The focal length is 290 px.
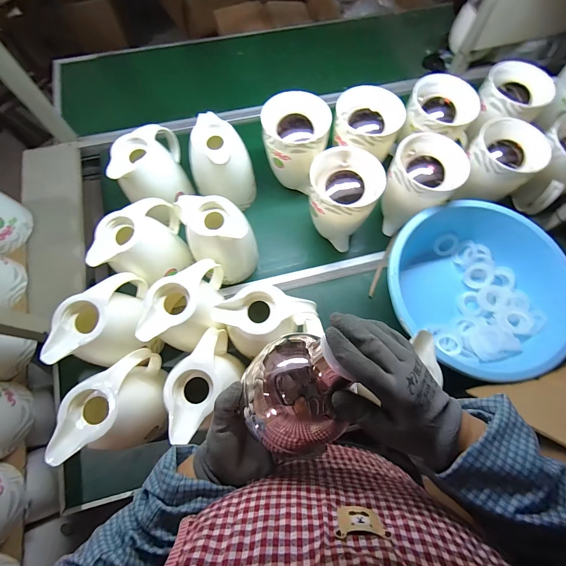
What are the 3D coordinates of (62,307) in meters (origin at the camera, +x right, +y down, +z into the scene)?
(-0.368, 0.041, 0.503)

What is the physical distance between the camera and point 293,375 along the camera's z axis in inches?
12.59

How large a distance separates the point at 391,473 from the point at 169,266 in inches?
21.41

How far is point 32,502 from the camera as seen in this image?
590 millimetres

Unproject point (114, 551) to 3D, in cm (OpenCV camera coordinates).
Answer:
(-16.8, 27.0, 29.5)

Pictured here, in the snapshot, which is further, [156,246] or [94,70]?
[94,70]

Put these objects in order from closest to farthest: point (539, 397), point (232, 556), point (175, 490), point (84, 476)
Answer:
point (232, 556)
point (175, 490)
point (539, 397)
point (84, 476)

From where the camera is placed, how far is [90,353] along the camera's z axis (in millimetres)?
511

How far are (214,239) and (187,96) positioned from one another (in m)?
0.89

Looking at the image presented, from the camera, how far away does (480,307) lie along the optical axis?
0.69 m

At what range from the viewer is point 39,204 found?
0.78 metres

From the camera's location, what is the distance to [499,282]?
2.364 ft

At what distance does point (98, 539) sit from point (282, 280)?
0.51 m

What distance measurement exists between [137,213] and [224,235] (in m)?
0.18

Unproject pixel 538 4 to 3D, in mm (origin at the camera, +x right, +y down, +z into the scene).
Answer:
(685, -745, 782)

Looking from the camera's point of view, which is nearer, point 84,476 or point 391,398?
point 391,398

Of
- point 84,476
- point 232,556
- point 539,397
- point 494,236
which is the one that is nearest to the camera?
point 232,556

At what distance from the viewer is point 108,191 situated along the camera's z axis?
0.85m

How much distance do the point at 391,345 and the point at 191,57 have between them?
124.7 centimetres

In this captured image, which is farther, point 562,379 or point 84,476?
point 84,476

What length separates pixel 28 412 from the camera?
0.60m

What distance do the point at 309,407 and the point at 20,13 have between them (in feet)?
8.11

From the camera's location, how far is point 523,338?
617 millimetres
